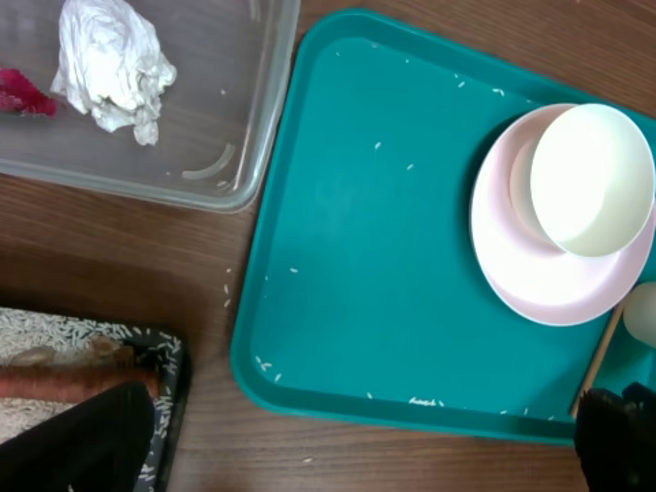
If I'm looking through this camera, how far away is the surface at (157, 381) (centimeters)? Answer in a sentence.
Measured from the camera, the surface at (157, 381) is 30.5 centimeters away.

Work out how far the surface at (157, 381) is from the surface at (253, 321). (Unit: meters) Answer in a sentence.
distance from the surface at (157, 381) to the surface at (253, 321) is roughly 0.073 meters

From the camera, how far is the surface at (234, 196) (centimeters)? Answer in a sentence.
The surface at (234, 196) has a depth from the camera of 32.1 centimeters.

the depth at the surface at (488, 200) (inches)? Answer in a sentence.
The surface at (488, 200) has a depth from the camera of 14.0 inches.

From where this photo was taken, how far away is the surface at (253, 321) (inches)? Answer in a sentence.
The z-distance from the camera to the surface at (253, 321) is 13.1 inches.

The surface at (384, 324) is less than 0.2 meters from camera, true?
No

